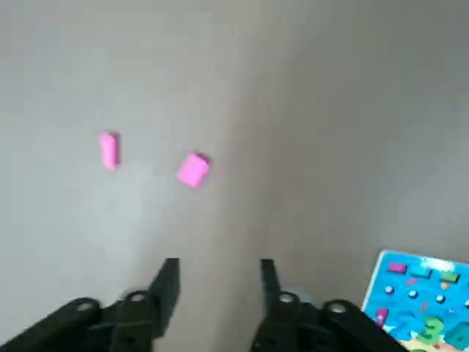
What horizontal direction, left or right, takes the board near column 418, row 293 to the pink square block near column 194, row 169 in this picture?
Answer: left
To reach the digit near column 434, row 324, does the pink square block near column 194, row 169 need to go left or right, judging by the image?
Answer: right
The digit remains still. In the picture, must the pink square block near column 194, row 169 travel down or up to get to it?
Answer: down
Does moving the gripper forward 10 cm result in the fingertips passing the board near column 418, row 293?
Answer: no
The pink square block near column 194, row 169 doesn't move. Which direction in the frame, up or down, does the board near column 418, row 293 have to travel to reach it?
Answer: up
